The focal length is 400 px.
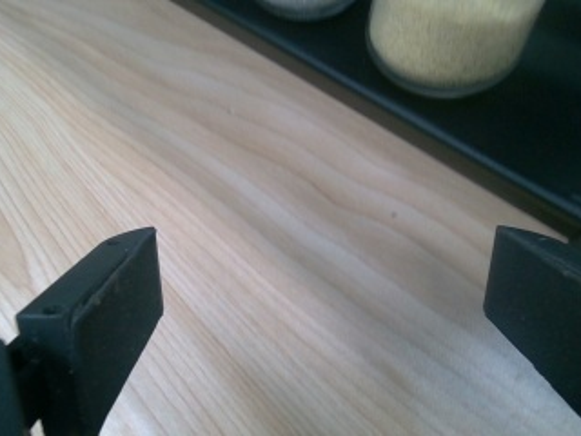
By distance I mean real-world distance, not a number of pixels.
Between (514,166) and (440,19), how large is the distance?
61 millimetres

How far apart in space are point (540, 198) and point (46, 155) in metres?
0.20

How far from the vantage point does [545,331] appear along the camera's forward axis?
0.08 metres

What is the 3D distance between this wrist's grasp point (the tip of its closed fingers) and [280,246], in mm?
38

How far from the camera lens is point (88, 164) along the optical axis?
0.17 meters

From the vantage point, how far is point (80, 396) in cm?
6.0

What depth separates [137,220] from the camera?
6.09 inches

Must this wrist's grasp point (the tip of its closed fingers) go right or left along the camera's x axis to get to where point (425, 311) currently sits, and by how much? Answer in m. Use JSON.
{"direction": "right", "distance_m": 0.039}

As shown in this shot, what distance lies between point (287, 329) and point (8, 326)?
0.10 m

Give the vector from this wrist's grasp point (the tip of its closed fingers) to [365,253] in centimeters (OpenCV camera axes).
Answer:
(2.1, 0.7, 3.5)

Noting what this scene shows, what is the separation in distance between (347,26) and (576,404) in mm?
184

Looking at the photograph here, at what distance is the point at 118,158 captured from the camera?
0.17 metres

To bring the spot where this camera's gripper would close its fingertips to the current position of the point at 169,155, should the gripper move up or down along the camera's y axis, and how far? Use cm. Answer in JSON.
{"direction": "up", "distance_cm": 3.4}

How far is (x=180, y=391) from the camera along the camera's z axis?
0.400 ft

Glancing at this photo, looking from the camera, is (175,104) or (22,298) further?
(175,104)

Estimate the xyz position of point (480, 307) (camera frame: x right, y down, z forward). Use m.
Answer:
(0.065, 0.031, 0.136)

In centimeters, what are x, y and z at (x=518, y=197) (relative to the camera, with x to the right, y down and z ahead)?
(8.6, -0.8, 15.1)

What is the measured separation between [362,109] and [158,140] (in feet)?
0.30

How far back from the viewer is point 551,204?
0.14 meters

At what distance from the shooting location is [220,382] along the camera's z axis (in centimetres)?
12.3

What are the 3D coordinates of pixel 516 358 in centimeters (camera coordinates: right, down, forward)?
(7.3, 4.5, 12.7)

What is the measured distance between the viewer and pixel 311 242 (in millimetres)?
150

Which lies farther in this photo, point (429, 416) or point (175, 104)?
point (175, 104)
